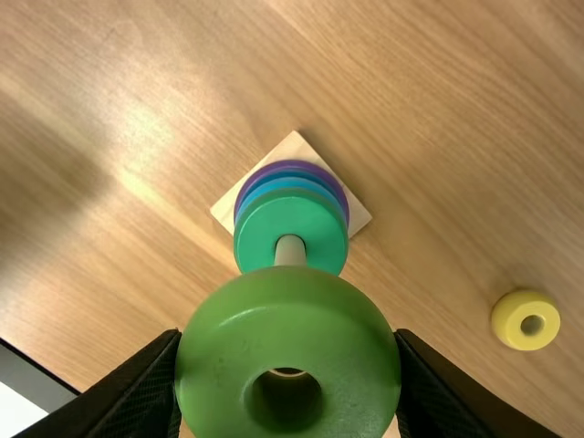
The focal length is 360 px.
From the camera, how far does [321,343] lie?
7.4 cm

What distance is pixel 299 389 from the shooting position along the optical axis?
0.309 ft

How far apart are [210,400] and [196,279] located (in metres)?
0.214

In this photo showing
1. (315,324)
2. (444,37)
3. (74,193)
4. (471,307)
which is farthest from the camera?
(471,307)

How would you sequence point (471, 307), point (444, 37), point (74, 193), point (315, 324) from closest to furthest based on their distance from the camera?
1. point (315, 324)
2. point (444, 37)
3. point (74, 193)
4. point (471, 307)

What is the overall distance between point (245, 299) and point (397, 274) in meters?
0.231

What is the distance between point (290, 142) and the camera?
24.2 cm

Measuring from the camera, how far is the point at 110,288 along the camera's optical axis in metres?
0.286

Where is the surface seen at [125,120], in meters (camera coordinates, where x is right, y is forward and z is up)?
(-0.117, 0.256, 0.073)

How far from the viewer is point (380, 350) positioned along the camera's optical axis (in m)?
0.077

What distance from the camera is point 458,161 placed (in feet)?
0.866

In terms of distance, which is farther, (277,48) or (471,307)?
(471,307)

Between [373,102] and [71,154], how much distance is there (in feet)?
0.741

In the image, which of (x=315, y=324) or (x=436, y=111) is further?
(x=436, y=111)

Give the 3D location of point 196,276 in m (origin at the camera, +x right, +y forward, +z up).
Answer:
(-0.072, 0.284, -0.045)

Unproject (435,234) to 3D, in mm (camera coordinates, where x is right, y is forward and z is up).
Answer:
(117, 277, -11)

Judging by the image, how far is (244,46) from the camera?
245mm

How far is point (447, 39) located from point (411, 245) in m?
0.150

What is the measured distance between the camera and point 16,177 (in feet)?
0.870

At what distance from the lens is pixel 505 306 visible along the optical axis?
0.279 m

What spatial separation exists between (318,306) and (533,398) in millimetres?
349

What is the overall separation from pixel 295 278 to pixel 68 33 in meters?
0.265

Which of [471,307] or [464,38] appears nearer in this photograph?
[464,38]
